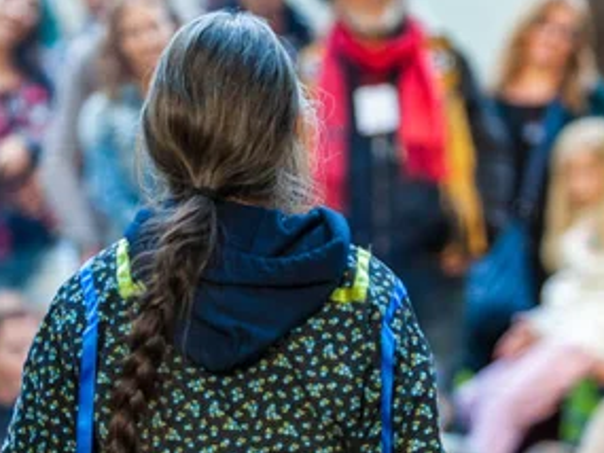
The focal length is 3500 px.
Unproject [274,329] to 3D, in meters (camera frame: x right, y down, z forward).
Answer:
(-0.04, 0.14, 4.74)

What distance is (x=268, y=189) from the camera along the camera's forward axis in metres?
4.90

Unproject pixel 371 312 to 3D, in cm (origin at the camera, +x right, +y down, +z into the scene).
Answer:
(10, 12, 481)

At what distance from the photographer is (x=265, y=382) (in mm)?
4787

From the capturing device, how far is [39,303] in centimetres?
1250

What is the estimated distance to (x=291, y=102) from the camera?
490 cm

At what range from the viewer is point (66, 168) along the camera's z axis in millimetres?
11877

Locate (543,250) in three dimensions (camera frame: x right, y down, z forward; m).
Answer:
(0.88, 0.09, 12.79)

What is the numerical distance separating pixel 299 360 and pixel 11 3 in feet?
25.9

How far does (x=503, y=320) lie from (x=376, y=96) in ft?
4.22

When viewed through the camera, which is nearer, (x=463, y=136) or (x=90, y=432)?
(x=90, y=432)

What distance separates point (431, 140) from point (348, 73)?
1.18 ft

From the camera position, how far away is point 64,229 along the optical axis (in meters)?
11.9

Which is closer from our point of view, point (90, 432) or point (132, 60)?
point (90, 432)

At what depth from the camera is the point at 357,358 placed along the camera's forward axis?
15.7ft

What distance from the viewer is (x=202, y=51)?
483 centimetres

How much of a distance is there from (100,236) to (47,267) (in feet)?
3.10

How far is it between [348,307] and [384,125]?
6902mm

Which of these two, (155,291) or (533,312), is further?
(533,312)

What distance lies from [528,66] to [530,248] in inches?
27.8

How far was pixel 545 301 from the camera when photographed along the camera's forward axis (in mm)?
12576
